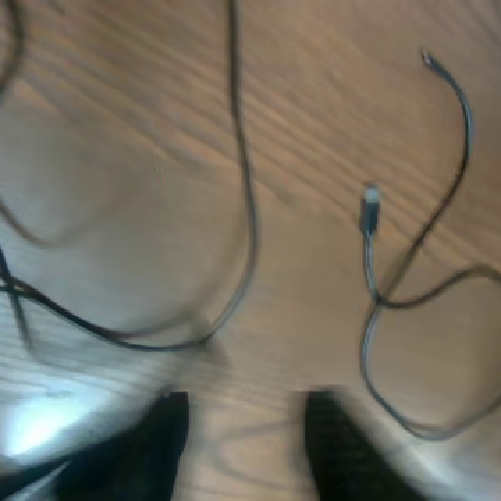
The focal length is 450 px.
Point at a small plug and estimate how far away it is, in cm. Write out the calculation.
Pixel: (372, 192)
Edge pixels: (370, 183), (370, 237)
Size in pixels = 237 - 183 = 54 px
True size ≈ 4.8 cm
Distance = focal length · true size / size in pixels = 450 · 4.8 / 54 = 40.0 cm
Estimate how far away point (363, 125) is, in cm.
37.3
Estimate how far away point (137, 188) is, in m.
0.310
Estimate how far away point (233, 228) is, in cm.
34.7
